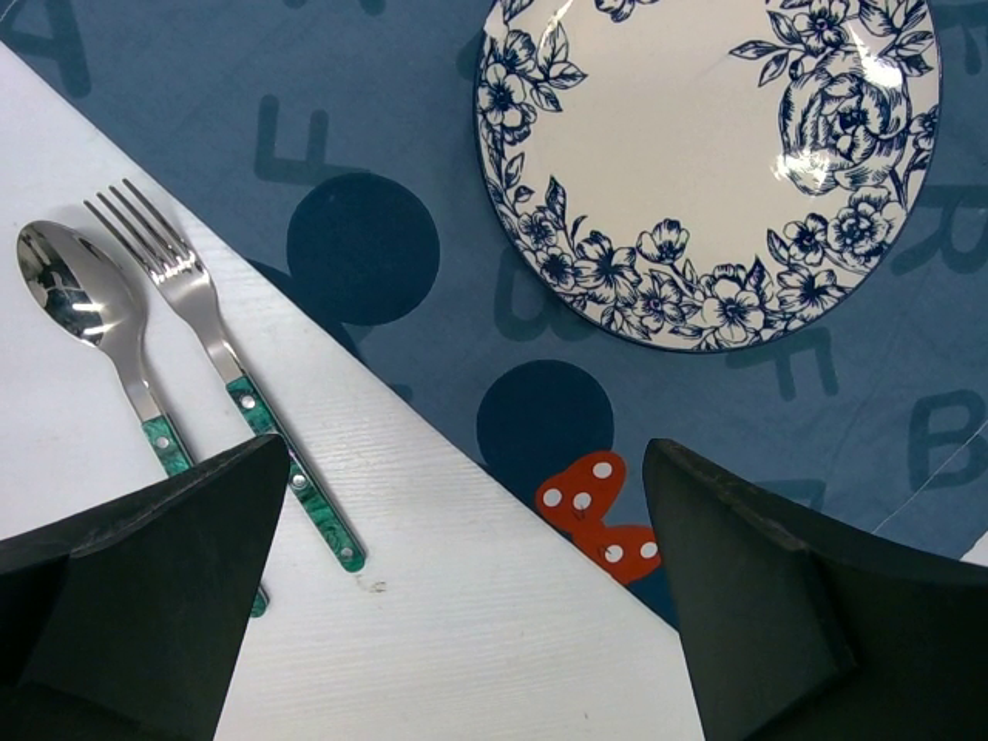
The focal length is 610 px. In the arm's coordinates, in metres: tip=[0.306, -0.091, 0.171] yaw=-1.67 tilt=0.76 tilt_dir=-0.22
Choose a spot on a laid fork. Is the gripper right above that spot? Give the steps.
Laid fork: pixel (170, 261)
Spot straight below the gripper: (444, 373)
Offset right in the image ≈ -0.128 m
Offset up in the image ≈ 0.055 m
Image right, in the arm's axes = (cos(yaw), sin(yaw)) = (cos(-1.67), sin(-1.67)) = (-0.099, -0.995)
Image up, in the arm's axes = (-sin(yaw), cos(yaw)) = (0.995, -0.099)
Move = offset right × image right + offset up × image up = -0.128 × (-0.099, -0.995) + 0.055 × (0.995, -0.099) = (0.067, 0.122) m
Goal = tip + move = (0.306, -0.091) + (0.067, 0.122) = (0.373, 0.031) m
Distance to move = √(0.067² + 0.122²) = 0.139 m
Lined up (within 0.02 m)? 0.139 ≥ 0.02, so no
